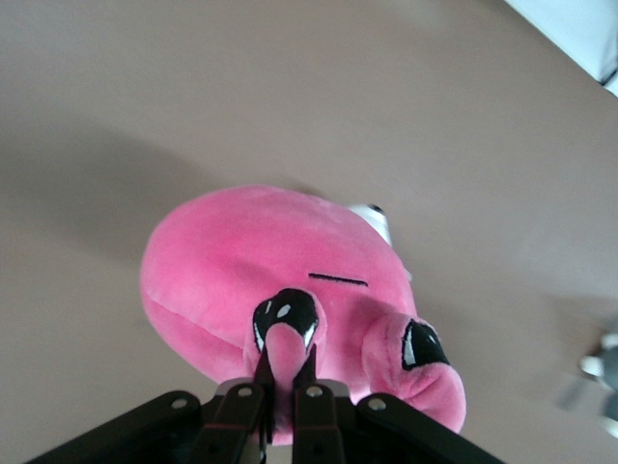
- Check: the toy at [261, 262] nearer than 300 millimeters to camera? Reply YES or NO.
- YES.
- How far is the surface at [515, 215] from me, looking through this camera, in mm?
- Approximately 684 millimeters.
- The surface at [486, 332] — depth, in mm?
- Approximately 742 millimeters.
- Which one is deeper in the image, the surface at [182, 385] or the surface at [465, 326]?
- The surface at [465, 326].
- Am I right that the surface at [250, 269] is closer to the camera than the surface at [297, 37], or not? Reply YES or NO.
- YES.
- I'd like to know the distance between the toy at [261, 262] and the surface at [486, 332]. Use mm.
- Approximately 687 millimeters.
